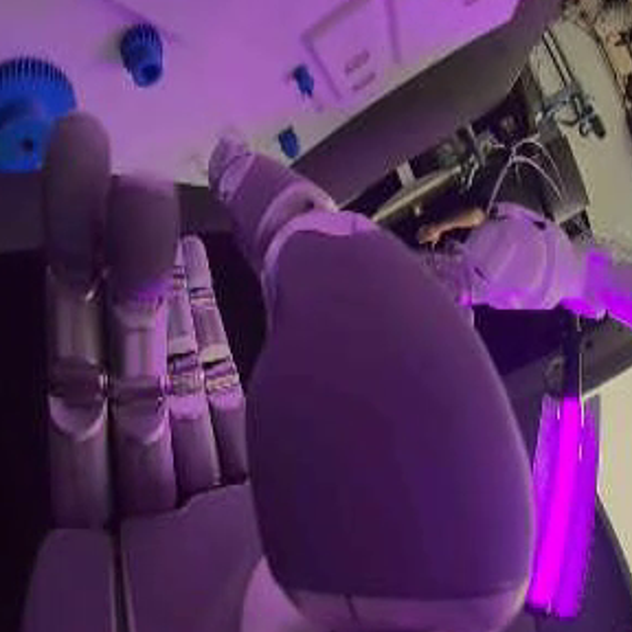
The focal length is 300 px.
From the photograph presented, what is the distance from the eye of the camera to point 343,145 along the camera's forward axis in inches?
15.64

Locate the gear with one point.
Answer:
[16,113]

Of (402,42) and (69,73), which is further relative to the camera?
(402,42)

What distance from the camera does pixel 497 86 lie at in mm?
439

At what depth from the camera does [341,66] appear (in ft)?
0.697

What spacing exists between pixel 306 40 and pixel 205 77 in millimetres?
76

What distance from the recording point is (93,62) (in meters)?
0.099

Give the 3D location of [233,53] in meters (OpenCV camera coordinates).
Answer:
(-0.048, -0.135, 0.155)

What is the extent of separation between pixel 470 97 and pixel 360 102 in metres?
0.293

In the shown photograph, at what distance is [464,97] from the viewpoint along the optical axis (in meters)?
0.431

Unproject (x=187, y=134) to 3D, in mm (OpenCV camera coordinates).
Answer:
(-98, -115, 201)

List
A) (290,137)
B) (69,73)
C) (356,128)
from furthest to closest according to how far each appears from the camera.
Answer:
(356,128) > (290,137) > (69,73)

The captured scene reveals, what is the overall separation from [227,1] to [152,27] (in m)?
0.041

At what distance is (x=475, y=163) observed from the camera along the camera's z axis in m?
1.321

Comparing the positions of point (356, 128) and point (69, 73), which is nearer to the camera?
point (69, 73)

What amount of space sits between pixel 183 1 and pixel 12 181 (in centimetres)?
15.1

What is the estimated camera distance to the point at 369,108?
1.075 feet

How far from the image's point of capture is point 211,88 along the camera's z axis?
6.80 inches
